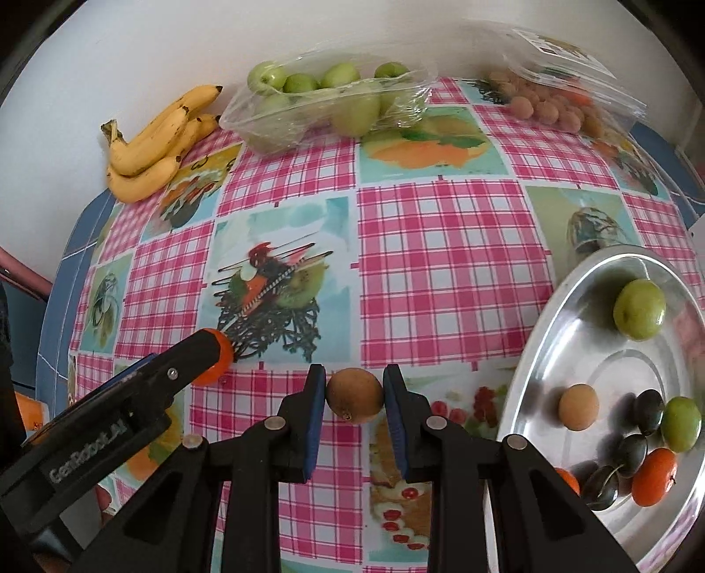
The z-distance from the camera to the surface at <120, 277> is 9 inches.
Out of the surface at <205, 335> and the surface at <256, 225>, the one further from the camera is the surface at <256, 225>.
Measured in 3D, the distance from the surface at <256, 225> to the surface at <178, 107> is 9 inches.
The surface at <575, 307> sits 4 inches from the camera.
